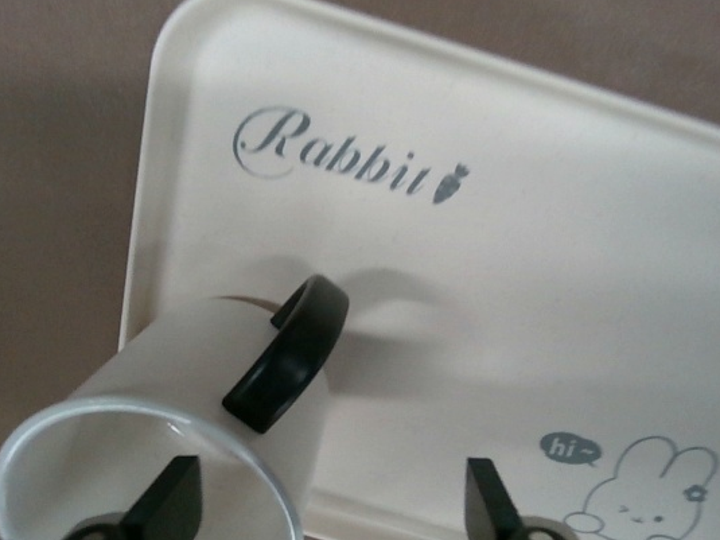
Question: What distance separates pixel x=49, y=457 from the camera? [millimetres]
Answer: 159 millimetres

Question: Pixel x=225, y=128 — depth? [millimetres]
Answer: 195 millimetres

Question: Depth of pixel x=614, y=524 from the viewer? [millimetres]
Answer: 237 millimetres

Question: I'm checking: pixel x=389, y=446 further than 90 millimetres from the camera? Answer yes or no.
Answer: yes

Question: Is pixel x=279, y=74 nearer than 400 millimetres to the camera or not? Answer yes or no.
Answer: yes

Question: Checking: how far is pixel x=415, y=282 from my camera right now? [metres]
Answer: 0.207 metres

